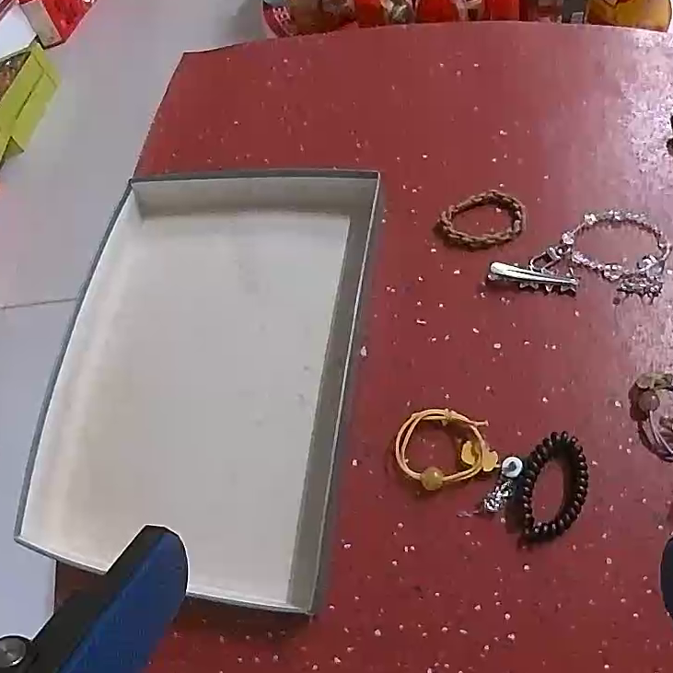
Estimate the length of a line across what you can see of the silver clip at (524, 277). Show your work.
Real size ~ 6.2 cm
Opposite edges: (488, 272), (577, 285)
Size in the image = sqrt((577 - 488)**2 + (285 - 272)**2) = 90 px
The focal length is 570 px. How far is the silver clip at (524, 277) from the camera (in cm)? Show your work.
Depth = focal length * real size / size in the image = 570 * 6.2 / 90 = 39.3 cm
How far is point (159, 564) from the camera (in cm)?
9.6
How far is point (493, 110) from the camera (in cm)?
45.0
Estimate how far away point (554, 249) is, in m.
0.389
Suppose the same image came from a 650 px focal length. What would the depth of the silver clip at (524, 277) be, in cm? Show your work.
Depth = focal length * real size / size in the image = 650 * 6.2 / 90 = 44.8 cm
